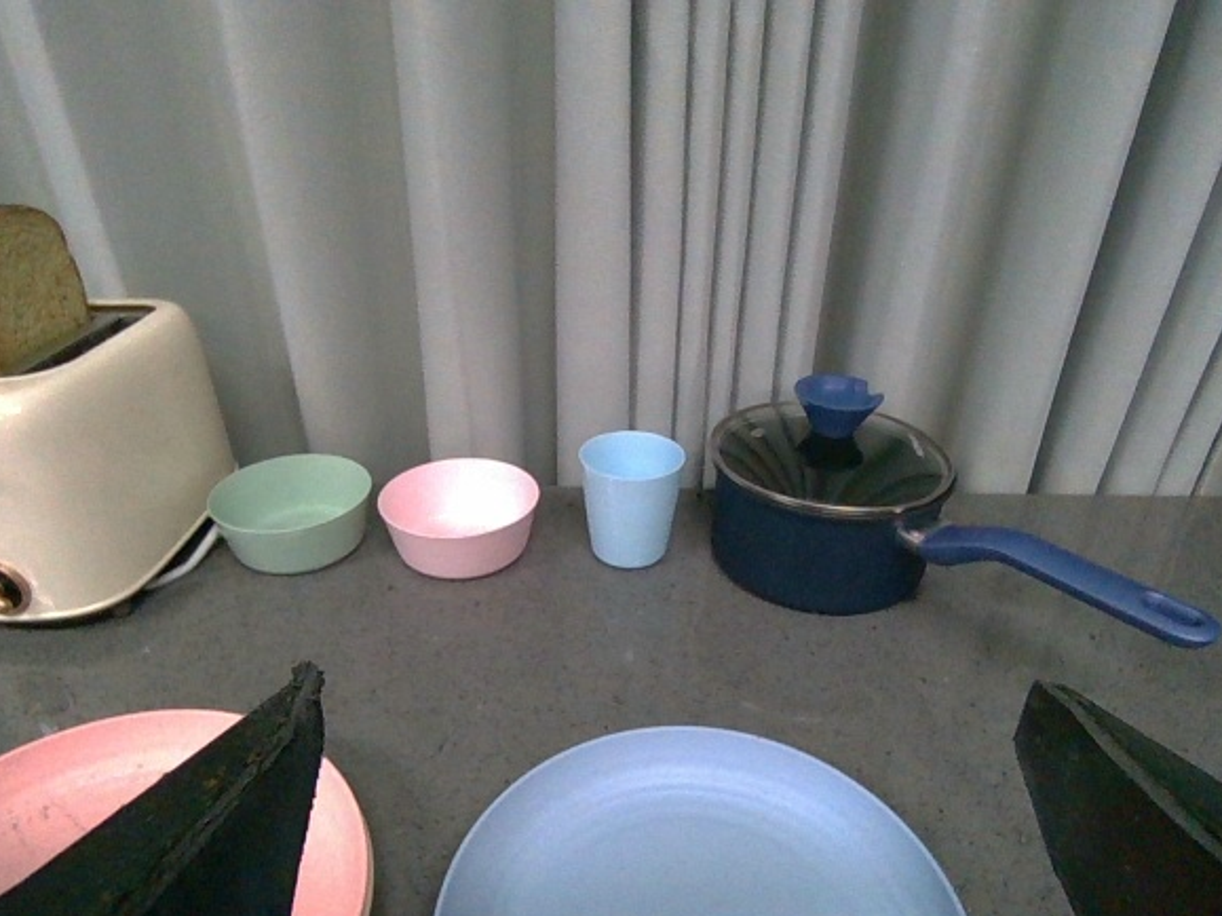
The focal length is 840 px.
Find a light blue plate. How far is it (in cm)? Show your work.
Location: (663, 870)
Endpoints: (450, 870), (940, 870)
Apparent size = 940 - 450 = 490 px
Real size ≈ 21.5 cm
Distance = focal length * real size / apparent size = 840 * 21.5 / 490 = 36.9 cm
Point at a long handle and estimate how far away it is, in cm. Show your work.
Location: (1128, 600)
Endpoints: (918, 528), (1220, 629)
Apparent size = sqrt((1220 - 918)^2 + (629 - 528)^2) = 318 px
Real size ≈ 17.0 cm
Distance = focal length * real size / apparent size = 840 * 17.0 / 318 = 44.9 cm
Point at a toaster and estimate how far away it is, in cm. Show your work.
Location: (72, 469)
Endpoints: (37, 365), (108, 609)
Apparent size = sqrt((108 - 37)^2 + (609 - 365)^2) = 254 px
Real size ≈ 15.7 cm
Distance = focal length * real size / apparent size = 840 * 15.7 / 254 = 51.9 cm
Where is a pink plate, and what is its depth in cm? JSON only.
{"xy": [11, 813], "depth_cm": 39.4}
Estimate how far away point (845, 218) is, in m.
0.628
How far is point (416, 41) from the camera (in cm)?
53.2
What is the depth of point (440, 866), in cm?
40.0
